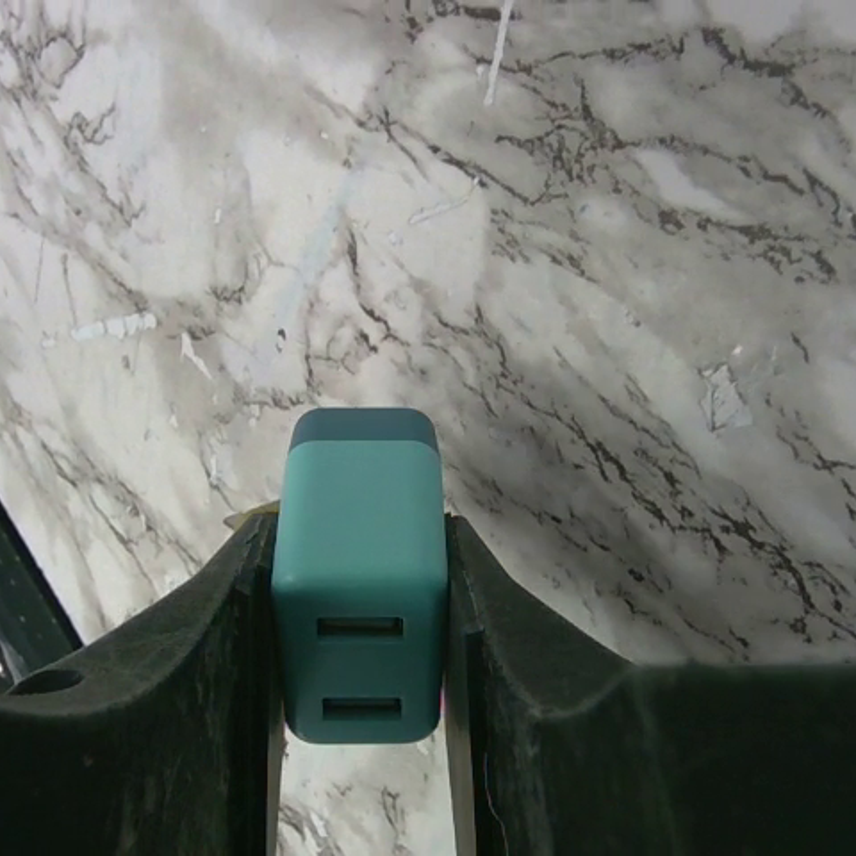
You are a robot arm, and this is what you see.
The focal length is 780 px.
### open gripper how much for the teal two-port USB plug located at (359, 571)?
25 mm

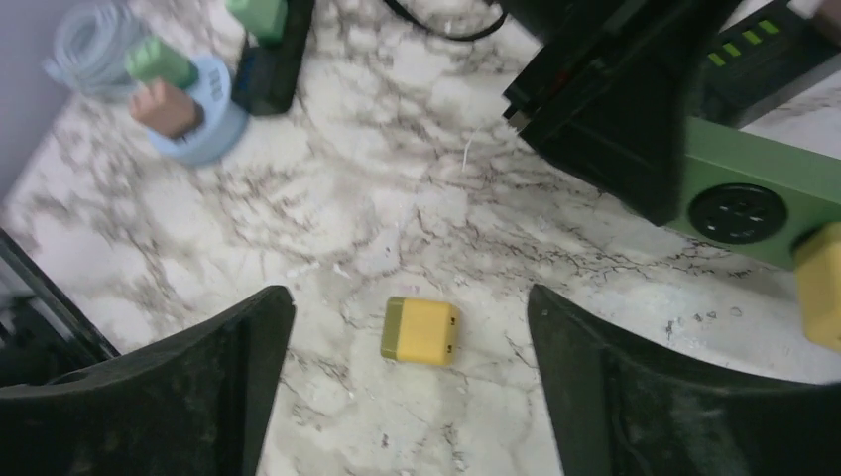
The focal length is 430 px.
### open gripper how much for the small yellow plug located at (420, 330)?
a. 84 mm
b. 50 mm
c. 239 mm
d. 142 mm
b.

